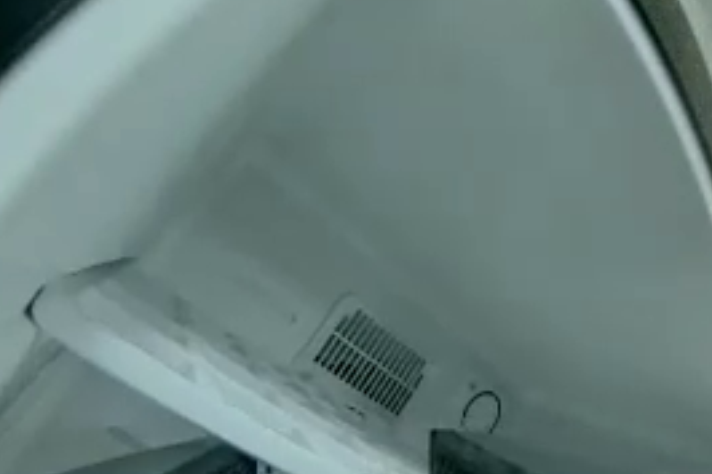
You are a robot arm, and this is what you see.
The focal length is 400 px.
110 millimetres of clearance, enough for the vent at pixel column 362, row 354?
Yes
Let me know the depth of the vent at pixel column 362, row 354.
Somewhere near 28.2 centimetres.
